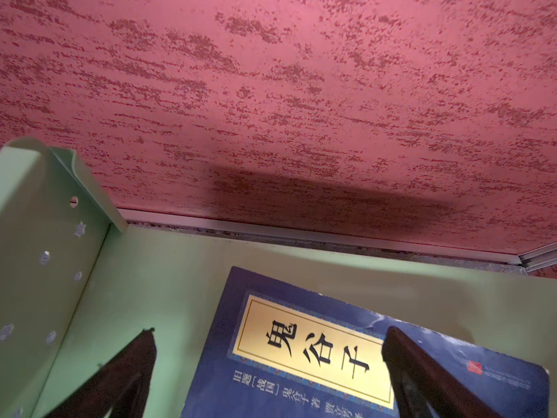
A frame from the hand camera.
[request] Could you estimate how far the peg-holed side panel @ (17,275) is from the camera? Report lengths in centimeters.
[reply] 9.2 centimetres
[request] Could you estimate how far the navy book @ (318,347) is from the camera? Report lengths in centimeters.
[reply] 13.5 centimetres
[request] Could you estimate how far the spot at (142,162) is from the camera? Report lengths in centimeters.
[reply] 35.8 centimetres
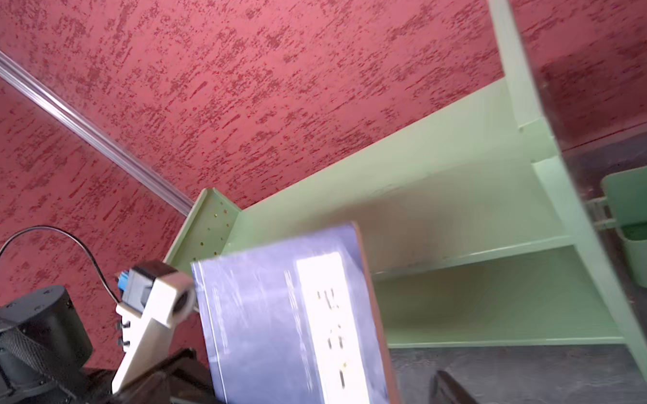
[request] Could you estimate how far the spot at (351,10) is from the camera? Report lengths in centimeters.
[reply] 49.9 centimetres
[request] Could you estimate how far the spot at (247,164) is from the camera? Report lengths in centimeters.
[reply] 79.9 centimetres
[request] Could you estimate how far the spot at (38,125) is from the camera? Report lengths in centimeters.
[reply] 71.0 centimetres
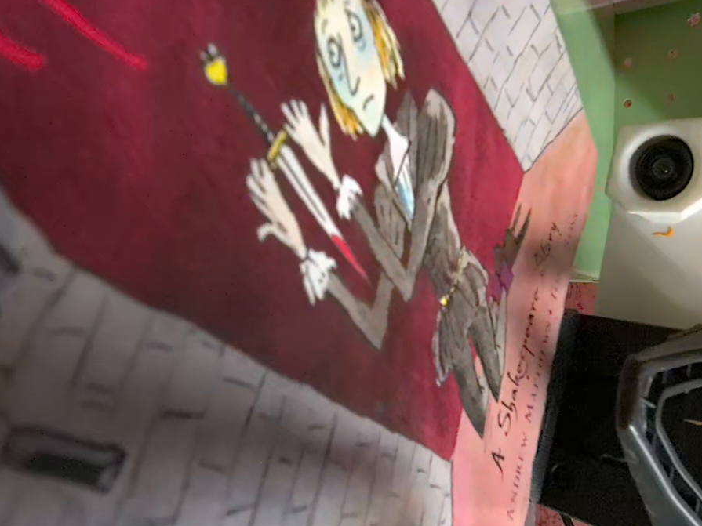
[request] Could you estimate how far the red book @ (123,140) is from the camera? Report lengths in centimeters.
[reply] 5.6 centimetres
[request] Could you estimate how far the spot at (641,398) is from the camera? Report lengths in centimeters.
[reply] 11.5 centimetres
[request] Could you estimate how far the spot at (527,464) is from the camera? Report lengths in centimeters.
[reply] 15.1 centimetres
